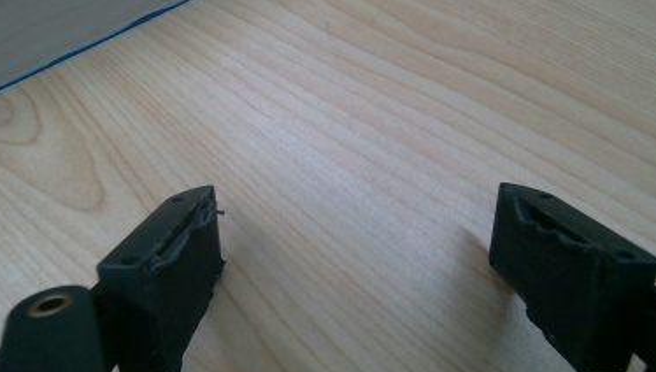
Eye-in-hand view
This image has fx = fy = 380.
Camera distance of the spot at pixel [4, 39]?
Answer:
123 millimetres
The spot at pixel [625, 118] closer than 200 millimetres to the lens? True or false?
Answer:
True
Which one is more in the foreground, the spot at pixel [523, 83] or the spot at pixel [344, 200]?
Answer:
The spot at pixel [344, 200]
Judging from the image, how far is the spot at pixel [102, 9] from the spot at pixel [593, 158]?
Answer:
178 millimetres
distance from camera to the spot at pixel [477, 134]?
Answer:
126 millimetres
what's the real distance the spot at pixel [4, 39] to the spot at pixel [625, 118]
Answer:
210 millimetres
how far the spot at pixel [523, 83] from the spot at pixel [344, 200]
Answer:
80 millimetres
